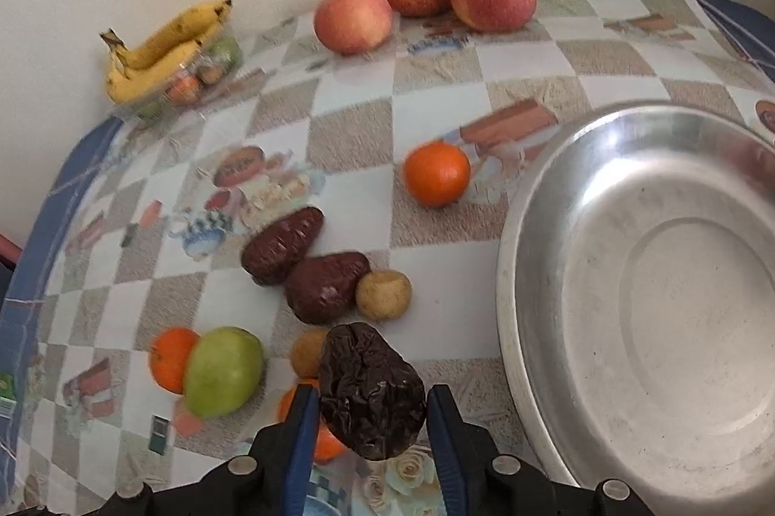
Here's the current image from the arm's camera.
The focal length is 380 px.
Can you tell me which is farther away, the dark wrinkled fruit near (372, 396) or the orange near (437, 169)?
The orange
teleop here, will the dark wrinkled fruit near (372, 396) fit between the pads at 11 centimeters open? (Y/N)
Y
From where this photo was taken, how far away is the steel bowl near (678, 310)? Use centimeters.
13.4 centimeters
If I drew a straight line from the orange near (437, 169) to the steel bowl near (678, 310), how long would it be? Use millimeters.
139 millimeters
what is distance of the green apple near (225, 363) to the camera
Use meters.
0.169 meters
